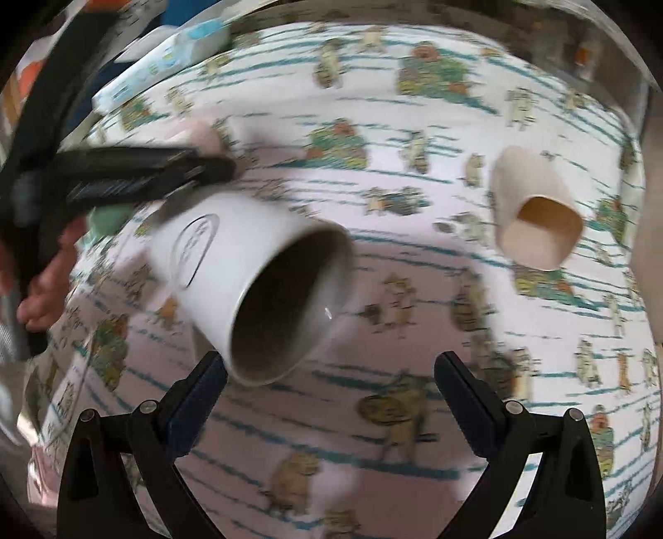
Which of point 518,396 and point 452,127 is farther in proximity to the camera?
point 452,127

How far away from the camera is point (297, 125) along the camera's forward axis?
0.812 feet

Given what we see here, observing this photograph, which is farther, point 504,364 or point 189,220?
point 504,364

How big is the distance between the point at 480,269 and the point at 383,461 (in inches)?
5.81

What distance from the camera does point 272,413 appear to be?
12.4cm

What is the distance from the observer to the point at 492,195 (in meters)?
0.221

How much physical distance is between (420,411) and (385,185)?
0.203m

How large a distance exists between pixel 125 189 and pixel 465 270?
0.210 m

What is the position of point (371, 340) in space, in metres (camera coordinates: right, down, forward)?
(0.024, 0.036, 0.146)

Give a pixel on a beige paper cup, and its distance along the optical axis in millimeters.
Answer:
(538, 216), 173 millimeters

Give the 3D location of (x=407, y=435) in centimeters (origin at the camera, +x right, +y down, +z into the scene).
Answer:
(4.0, 8.1, 11.1)

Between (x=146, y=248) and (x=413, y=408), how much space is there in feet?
0.922

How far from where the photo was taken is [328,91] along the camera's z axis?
0.206 m

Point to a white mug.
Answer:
(248, 290)

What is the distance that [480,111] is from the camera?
0.182m

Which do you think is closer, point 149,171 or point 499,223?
point 149,171

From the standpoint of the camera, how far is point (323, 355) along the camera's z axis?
0.143 meters

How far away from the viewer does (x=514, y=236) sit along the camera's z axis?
0.176 meters

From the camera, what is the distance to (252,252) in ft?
0.281
